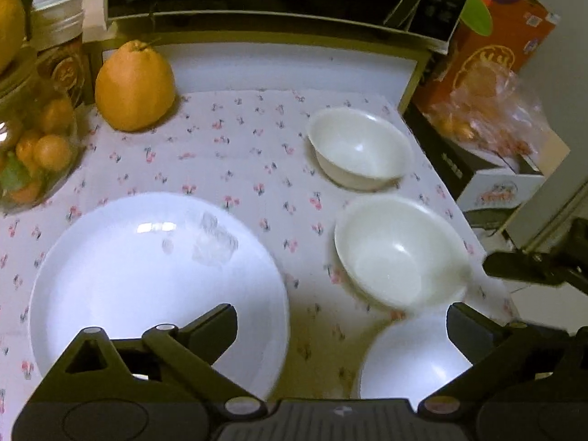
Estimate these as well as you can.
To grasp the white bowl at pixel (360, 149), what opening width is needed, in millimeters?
107 mm or so.

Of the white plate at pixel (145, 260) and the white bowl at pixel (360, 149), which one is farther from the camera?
The white bowl is the more distant one.

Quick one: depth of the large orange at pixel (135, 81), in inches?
Roughly 10.3 in from the viewpoint.

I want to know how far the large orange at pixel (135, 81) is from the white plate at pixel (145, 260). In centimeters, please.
Roughly 18.4 cm in a straight line.

